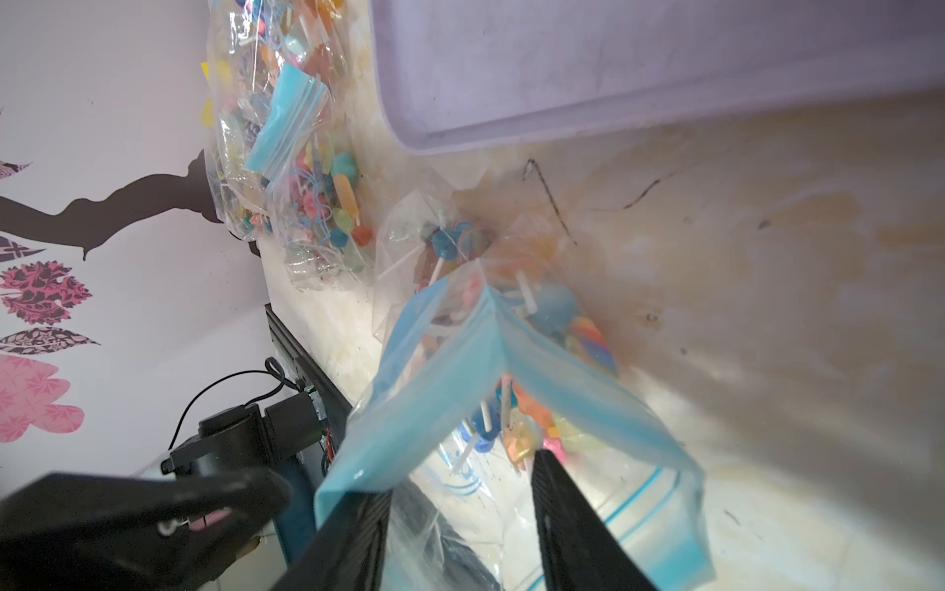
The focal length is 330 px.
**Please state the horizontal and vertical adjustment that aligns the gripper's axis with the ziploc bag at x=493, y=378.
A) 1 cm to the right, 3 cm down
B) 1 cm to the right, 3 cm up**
B) 1 cm to the right, 3 cm up

